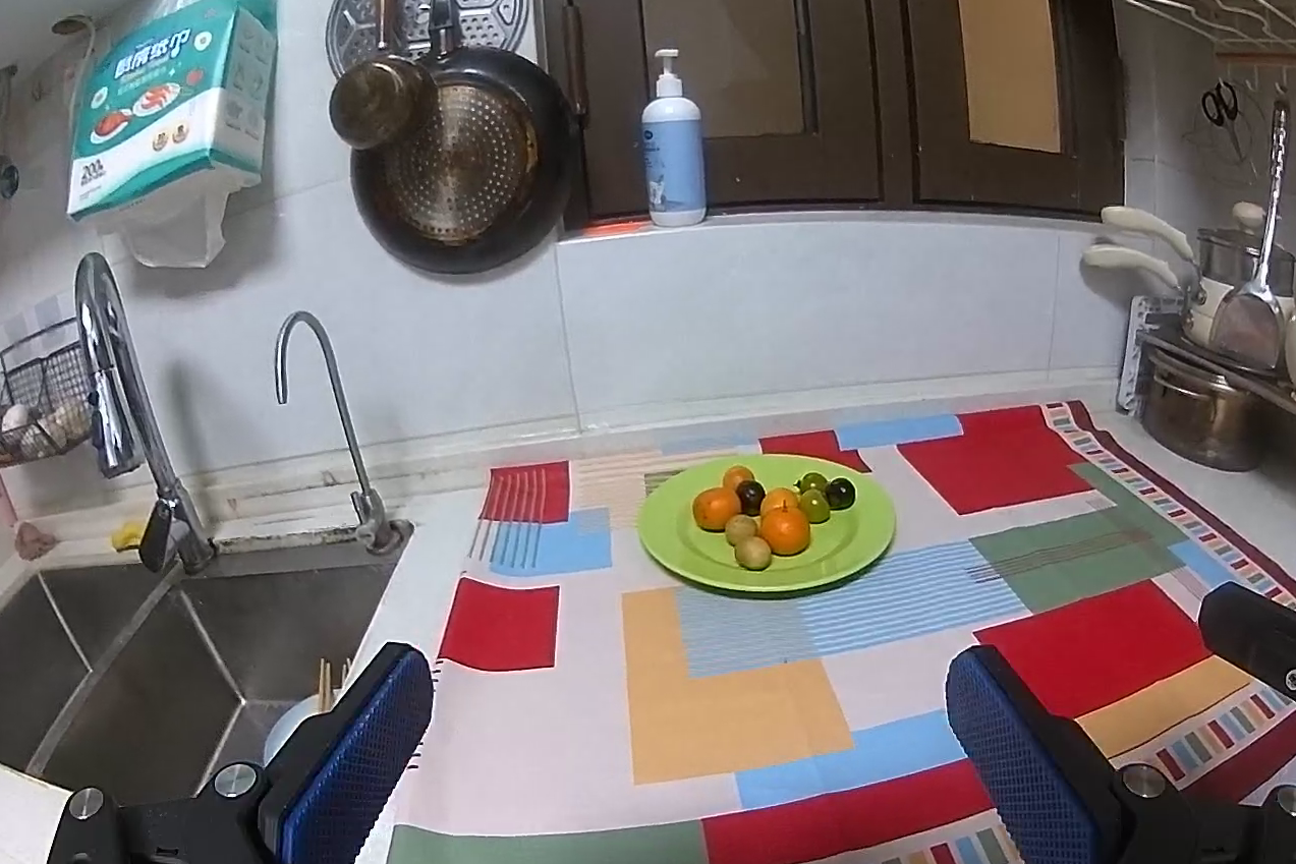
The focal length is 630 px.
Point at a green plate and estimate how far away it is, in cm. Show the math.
Position in the image: (857, 535)
Opposite edges: (638, 524), (895, 524)
Size in pixels = 895 − 638 = 257 px
Real size ≈ 21.7 cm
Distance = focal length × real size ÷ size in pixels = 630 × 21.7 ÷ 257 = 53.2 cm
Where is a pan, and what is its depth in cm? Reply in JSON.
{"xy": [467, 190], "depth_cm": 50.6}
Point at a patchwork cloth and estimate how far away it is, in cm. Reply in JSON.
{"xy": [671, 802], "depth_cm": 30.3}
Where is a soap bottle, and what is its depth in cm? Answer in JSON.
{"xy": [671, 126], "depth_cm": 54.4}
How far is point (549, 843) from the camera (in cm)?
28.0
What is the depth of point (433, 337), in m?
0.604
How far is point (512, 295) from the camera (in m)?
0.597
